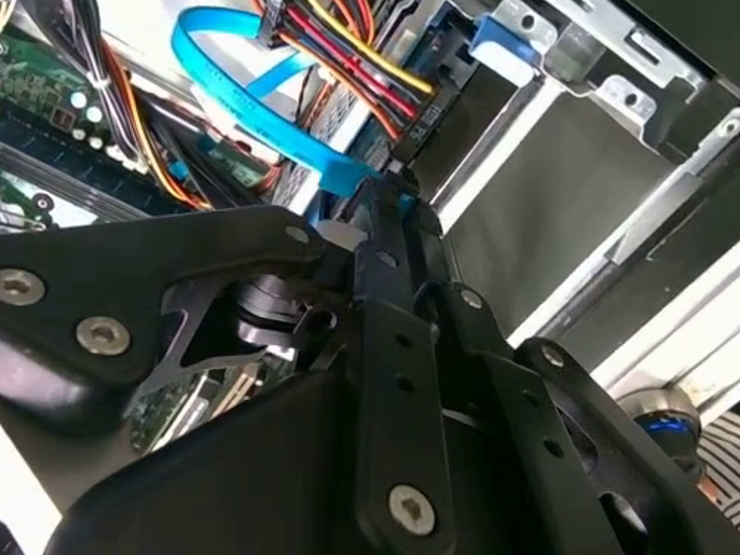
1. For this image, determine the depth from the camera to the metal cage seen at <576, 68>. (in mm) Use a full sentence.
The camera is separated from the metal cage seen at <576, 68> by 151 millimetres.
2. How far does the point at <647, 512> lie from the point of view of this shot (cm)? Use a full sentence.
The range from the camera to the point at <647, 512> is 9.6 centimetres.
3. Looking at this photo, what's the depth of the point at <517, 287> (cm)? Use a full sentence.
The point at <517, 287> sits 23.8 centimetres from the camera.
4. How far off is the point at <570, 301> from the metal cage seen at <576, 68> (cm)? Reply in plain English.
Straight-line distance, the metal cage seen at <576, 68> to the point at <570, 301>: 6.8 centimetres.
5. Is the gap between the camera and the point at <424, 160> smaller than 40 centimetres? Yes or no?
yes
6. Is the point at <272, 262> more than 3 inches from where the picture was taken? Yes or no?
yes
